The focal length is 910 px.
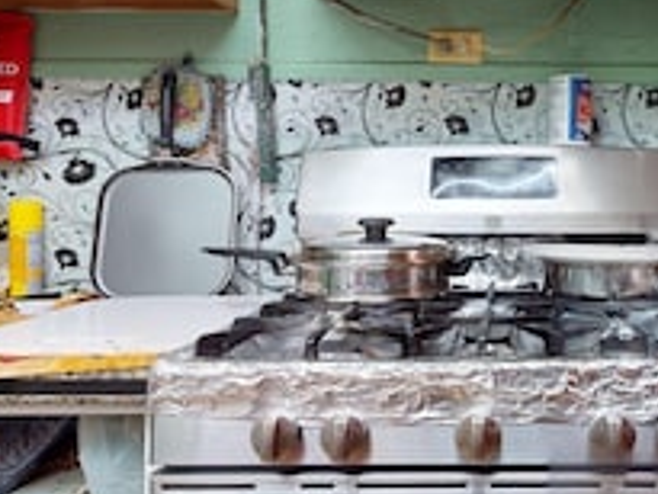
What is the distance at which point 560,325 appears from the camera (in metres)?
1.22

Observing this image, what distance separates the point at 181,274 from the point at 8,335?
0.50m

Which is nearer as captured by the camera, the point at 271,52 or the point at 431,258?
the point at 431,258

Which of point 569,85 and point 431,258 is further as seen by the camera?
point 569,85

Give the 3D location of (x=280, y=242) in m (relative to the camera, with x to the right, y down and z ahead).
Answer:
(-0.08, -0.01, 1.90)

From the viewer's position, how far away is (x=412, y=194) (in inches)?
67.4

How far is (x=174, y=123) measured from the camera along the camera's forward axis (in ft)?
6.28

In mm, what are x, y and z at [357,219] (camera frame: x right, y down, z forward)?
(65, -54, 1743)

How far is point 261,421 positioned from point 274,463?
0.05 metres

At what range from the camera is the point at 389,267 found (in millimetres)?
1366

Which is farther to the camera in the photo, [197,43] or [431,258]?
[197,43]

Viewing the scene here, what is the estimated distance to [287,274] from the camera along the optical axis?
6.20 ft

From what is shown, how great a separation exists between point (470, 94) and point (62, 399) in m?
0.95

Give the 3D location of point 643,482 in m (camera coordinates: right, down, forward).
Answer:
(0.37, 0.28, 1.05)

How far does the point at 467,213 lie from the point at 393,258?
0.36m

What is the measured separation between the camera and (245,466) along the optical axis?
1.14 meters

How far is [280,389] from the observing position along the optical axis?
111 cm

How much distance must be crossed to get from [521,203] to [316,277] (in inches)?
17.9

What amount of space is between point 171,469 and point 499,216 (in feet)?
2.52

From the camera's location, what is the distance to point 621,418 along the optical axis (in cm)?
103

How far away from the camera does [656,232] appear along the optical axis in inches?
64.4
